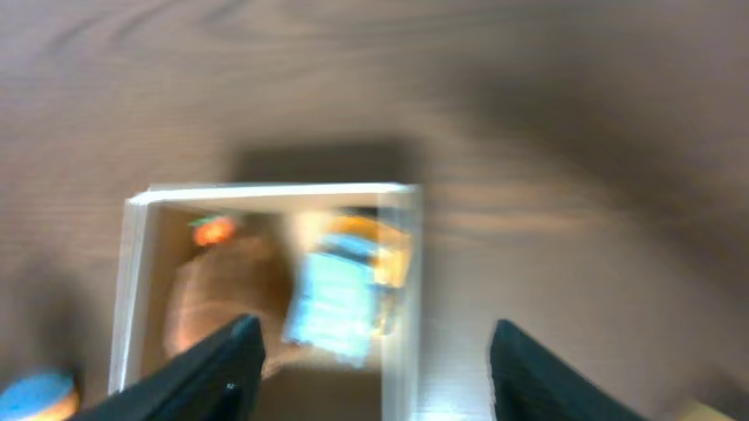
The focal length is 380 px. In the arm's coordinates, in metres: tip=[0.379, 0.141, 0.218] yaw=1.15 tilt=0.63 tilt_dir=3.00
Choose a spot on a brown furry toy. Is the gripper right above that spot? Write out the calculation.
Brown furry toy: at (235, 282)
Where the gripper would land: (427, 298)
Gap right in the picture ≈ -0.132 m
Gap up in the picture ≈ 0.013 m
Picture right, in the arm's axes = (cos(yaw), sin(yaw)) = (cos(1.15), sin(1.15)) = (0.408, 0.913)
Picture up, in the arm's axes = (-sin(yaw), cos(yaw)) = (-0.913, 0.408)
Move = gap right · picture right + gap up · picture up = -0.132 · (0.408, 0.913) + 0.013 · (-0.913, 0.408) = (-0.066, -0.115) m
Goal = tip + move = (0.379, 0.141) + (-0.066, -0.115) = (0.313, 0.026) m
Distance to move = √((-0.066)² + (-0.115)²) = 0.133 m
Lined up (within 0.02 m)? 0.133 ≥ 0.02, so no
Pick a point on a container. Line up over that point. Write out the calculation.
Container: at (318, 390)
Where the gripper would land: (427, 298)
Gap right in the picture ≈ -0.091 m
Gap up in the picture ≈ -0.076 m
Picture right, in the arm's axes = (cos(yaw), sin(yaw)) = (cos(1.15), sin(1.15)) = (0.408, 0.913)
Picture up, in the arm's axes = (-sin(yaw), cos(yaw)) = (-0.913, 0.408)
Move = gap right · picture right + gap up · picture up = -0.091 · (0.408, 0.913) + (-0.076) · (-0.913, 0.408) = (0.032, -0.114) m
Goal = tip + move = (0.379, 0.141) + (0.032, -0.114) = (0.411, 0.027) m
Distance to move = √(0.032² + (-0.114)²) = 0.118 m
Lined up to begin with (within 0.02 m)? 0.118 ≥ 0.02, so no
